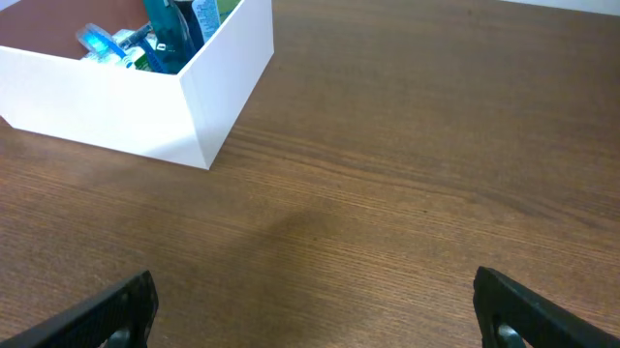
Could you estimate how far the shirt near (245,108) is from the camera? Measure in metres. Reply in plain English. I'd need a view that shows the shirt, and this one doesn't.
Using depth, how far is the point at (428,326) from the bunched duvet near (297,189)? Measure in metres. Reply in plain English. I'd need a view that shows the bunched duvet, and this one doesn't.
